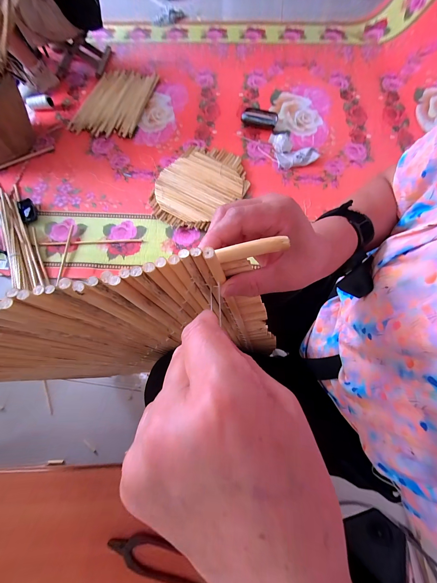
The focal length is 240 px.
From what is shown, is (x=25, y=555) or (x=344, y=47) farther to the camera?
(x=344, y=47)

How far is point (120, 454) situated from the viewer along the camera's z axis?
607 mm

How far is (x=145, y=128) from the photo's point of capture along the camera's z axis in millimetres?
1028

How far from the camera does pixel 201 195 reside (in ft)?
2.880

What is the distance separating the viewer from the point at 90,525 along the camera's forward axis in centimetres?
38.0

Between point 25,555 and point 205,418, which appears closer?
point 205,418

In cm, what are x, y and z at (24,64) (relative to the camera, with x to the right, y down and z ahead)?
(-83.9, -97.9, 102.4)

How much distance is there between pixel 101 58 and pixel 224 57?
0.613m

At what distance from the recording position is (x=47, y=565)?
0.362 m

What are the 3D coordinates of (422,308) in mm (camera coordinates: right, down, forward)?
(168, 14, 195)

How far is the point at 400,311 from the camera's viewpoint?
216mm

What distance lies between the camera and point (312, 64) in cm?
114.0

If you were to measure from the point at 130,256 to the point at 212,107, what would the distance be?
767 mm

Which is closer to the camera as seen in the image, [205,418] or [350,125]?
[205,418]

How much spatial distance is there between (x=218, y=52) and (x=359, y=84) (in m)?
0.694

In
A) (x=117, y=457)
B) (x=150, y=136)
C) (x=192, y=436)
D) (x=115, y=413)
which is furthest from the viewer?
(x=150, y=136)

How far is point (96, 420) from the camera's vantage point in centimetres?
67.2

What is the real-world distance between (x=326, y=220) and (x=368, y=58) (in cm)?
154.6

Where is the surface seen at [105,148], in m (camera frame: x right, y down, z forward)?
(-0.472, -0.596, 0.987)

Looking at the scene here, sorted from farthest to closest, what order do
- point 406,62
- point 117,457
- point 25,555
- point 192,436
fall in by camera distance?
point 406,62
point 117,457
point 25,555
point 192,436

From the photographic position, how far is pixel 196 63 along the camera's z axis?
111.6cm

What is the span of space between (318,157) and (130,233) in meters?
0.784

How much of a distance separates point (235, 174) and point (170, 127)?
0.397 m
